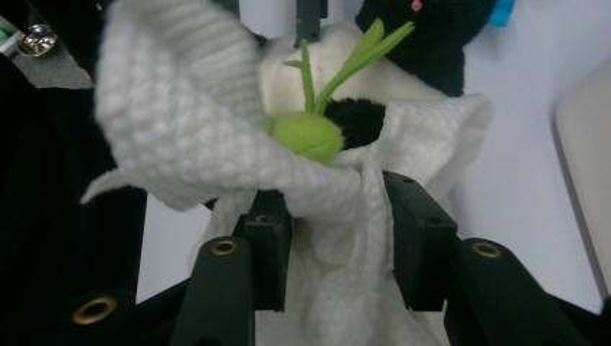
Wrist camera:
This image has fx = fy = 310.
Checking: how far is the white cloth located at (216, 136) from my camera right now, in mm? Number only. 78
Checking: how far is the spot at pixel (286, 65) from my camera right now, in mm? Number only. 133
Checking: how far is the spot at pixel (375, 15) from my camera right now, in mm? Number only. 130
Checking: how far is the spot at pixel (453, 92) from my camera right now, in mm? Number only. 125
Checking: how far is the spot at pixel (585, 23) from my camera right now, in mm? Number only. 270
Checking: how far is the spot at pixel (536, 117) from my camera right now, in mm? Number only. 244
